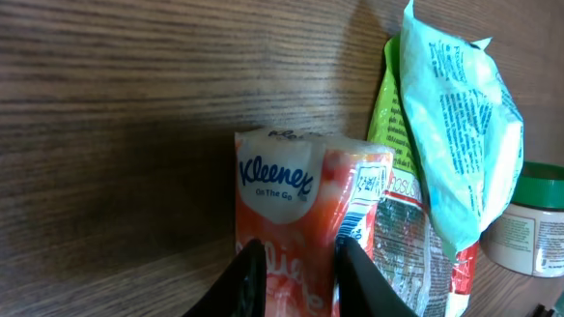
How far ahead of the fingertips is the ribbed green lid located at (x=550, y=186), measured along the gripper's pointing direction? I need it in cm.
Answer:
12.9cm.
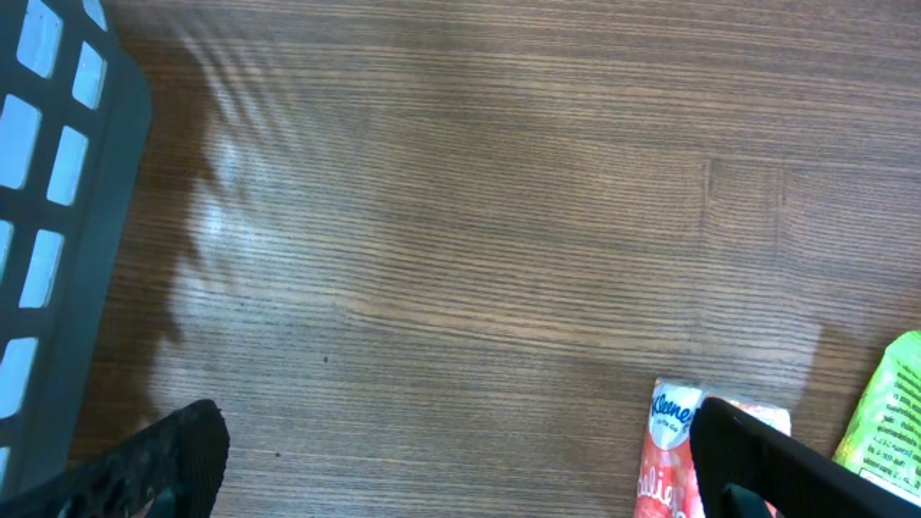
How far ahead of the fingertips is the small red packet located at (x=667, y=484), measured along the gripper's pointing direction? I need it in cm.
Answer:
4.9cm.
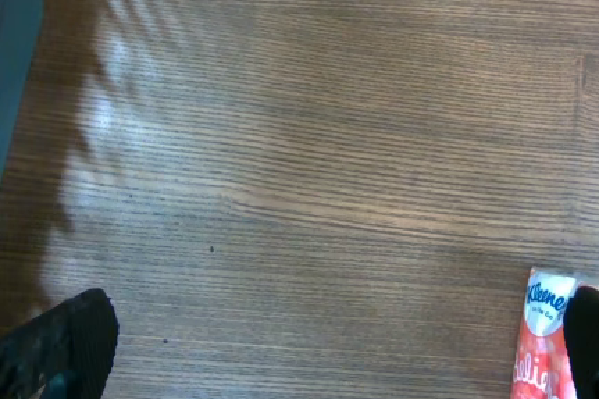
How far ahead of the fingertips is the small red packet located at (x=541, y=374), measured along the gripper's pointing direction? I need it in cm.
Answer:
4.8cm.
